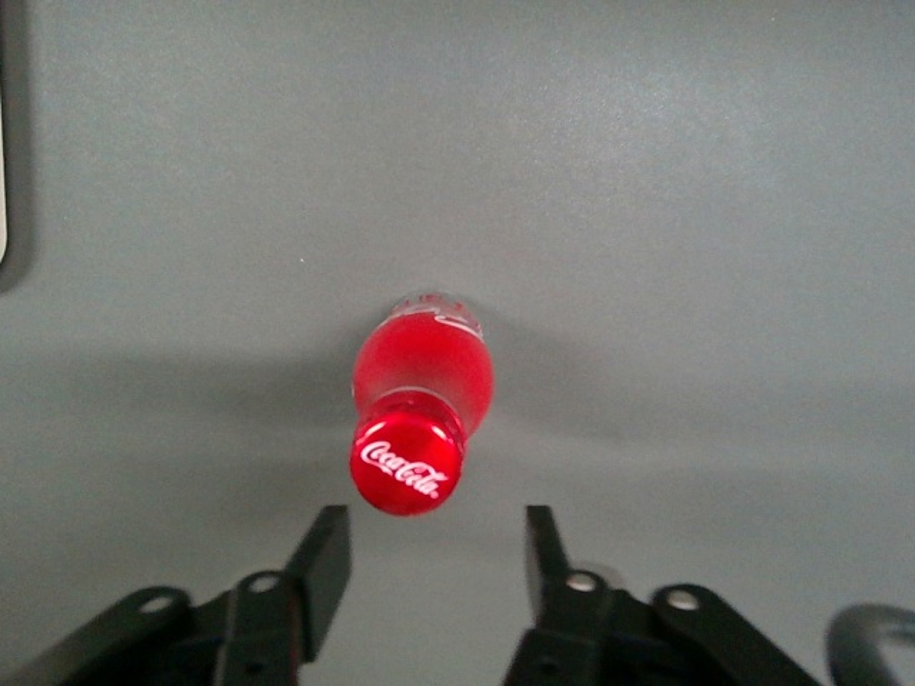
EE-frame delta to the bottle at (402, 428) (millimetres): 4 left; 38 up; 28 back
